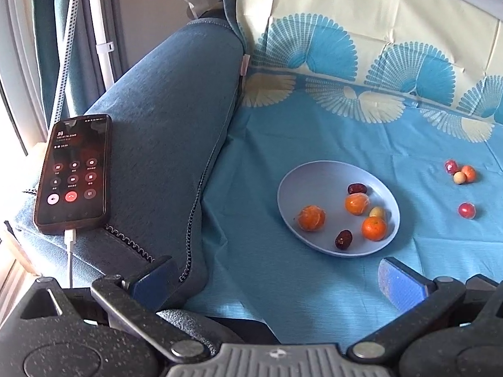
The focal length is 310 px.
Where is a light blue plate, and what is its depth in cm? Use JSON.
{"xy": [320, 183], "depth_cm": 52.8}
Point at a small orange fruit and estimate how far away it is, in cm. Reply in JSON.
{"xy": [372, 229], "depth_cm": 44.4}
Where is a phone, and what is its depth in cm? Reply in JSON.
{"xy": [73, 187], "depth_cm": 24.9}
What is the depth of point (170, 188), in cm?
34.8
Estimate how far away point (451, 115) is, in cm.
77.1
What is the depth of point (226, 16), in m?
0.688
